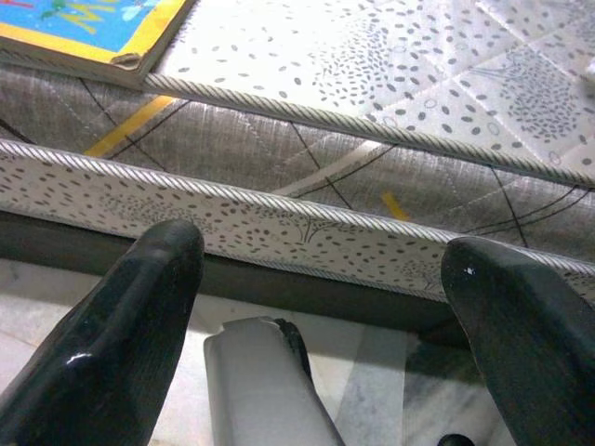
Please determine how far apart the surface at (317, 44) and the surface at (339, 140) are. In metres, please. 0.085 metres
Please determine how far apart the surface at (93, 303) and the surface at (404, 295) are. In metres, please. 0.408 metres
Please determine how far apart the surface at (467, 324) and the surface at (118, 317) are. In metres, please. 0.074 metres
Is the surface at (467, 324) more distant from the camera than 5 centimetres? Yes
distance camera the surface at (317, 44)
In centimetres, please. 28.3 centimetres
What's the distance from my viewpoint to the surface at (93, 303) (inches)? 2.4 inches
